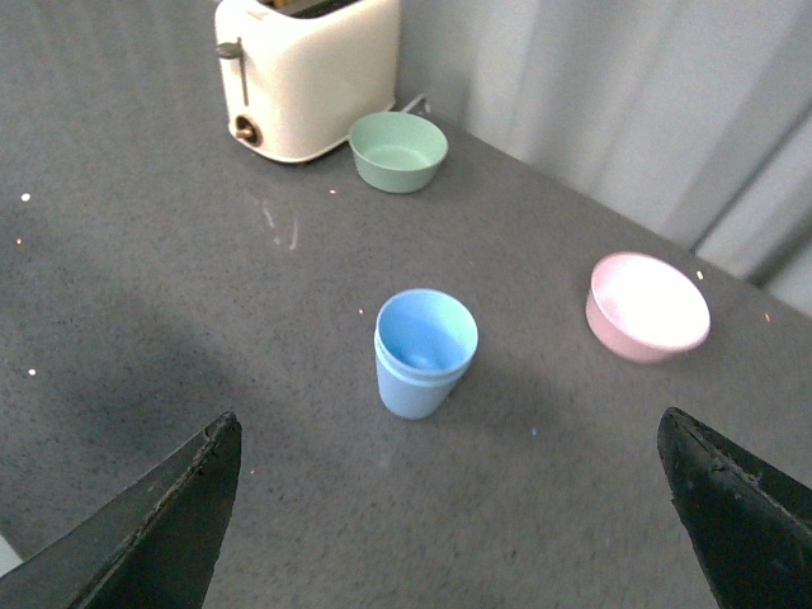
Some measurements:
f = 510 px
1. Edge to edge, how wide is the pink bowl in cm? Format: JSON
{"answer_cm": 11.6}
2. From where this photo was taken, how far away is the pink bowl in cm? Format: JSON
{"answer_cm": 54.4}
